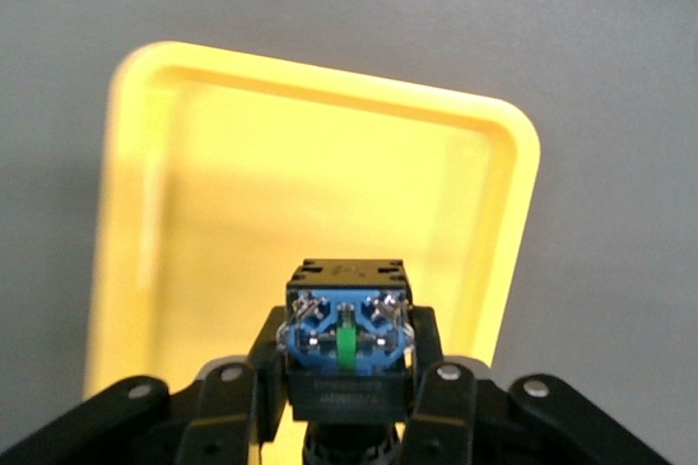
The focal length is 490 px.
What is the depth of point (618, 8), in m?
0.323
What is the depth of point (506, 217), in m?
0.318
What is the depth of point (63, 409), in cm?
36.1
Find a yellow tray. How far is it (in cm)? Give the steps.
Pixel: (250, 164)
Edges: (99, 215), (518, 250)
Size in pixels = sqrt((518 - 99)^2 + (250 - 215)^2) = 420 px
Physical size ≈ 26.8 cm
Distance from the camera = focal length * physical size / size in pixels = 490 * 26.8 / 420 = 31.3 cm
